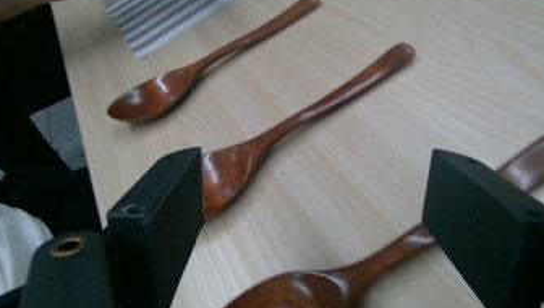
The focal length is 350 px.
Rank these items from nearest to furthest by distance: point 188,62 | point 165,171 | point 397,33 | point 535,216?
point 535,216 < point 165,171 < point 397,33 < point 188,62

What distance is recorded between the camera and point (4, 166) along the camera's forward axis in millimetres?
481

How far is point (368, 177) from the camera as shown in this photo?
17.8 centimetres

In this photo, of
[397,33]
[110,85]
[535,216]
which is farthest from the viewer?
[110,85]

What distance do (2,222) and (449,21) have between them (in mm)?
363

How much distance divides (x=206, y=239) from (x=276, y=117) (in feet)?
0.28

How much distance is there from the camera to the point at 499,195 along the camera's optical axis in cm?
7.3

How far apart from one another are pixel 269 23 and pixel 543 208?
246 mm

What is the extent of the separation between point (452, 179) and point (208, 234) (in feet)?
0.45

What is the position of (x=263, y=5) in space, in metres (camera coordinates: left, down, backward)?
(0.008, -0.131, -0.307)

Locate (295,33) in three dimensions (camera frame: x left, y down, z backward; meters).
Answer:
(-0.018, -0.093, -0.268)

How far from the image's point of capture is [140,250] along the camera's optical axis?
0.223 ft

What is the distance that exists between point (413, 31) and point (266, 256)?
6.71 inches

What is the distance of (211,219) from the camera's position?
195 mm

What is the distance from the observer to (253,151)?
198 mm

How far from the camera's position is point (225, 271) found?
17.5 centimetres

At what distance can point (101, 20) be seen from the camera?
407 millimetres

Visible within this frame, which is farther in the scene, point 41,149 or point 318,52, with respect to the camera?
point 41,149

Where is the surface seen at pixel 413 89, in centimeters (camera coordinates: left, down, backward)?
(-8.2, -3.7, -20.0)

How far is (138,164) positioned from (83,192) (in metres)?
0.15

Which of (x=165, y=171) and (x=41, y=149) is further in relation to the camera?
(x=41, y=149)

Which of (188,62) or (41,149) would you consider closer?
(188,62)

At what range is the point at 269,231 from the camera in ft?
0.59
